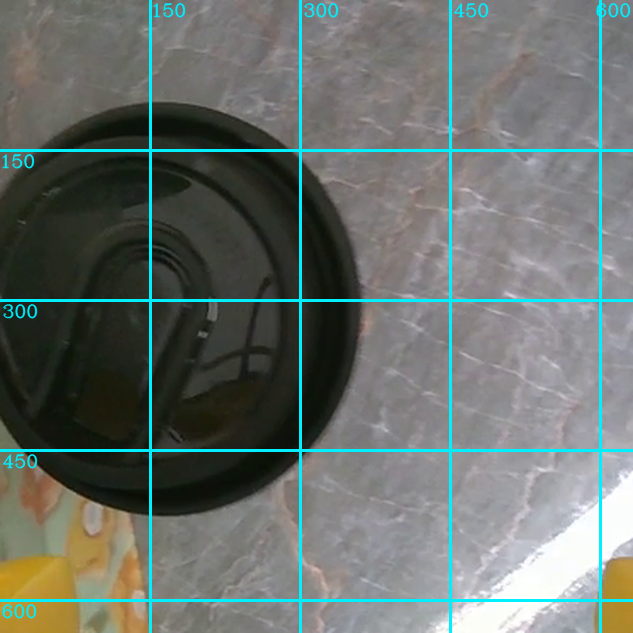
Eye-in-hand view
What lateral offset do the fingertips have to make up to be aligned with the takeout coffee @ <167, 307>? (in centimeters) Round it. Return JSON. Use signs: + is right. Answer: {"right_cm": -3}
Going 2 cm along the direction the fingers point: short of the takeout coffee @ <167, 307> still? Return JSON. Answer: {"value": true}
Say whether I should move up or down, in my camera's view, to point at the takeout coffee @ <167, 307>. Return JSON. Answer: {"value": "up"}
